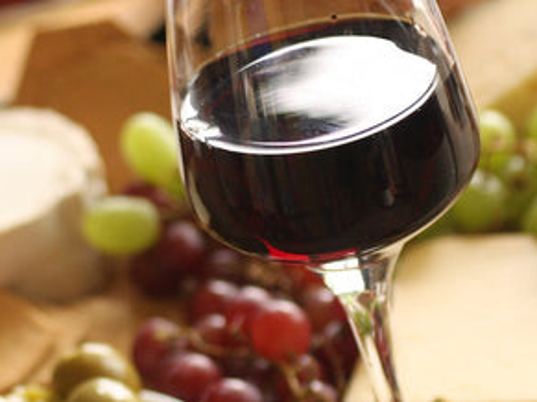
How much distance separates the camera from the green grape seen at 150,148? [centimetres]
approximately 63.6 centimetres
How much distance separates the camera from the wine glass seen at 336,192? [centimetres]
approximately 46.9 centimetres
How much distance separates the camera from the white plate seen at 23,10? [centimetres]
approximately 81.8 centimetres
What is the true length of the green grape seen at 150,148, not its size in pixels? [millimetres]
approximately 25 millimetres
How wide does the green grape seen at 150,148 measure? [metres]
approximately 0.017 metres
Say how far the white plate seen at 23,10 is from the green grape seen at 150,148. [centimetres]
approximately 19.7 centimetres
